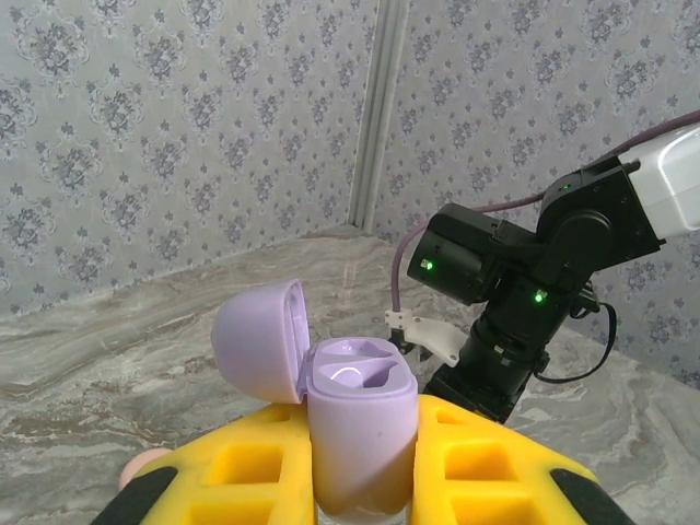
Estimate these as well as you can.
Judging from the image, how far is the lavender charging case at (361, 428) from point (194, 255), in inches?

~26.4 inches.

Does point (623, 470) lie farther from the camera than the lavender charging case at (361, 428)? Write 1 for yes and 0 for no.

1

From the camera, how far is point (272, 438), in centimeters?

~7.5 centimeters.

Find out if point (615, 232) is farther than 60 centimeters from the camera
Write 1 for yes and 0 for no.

0

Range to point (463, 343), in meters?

~0.344 meters.

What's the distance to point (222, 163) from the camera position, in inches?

~26.2 inches.

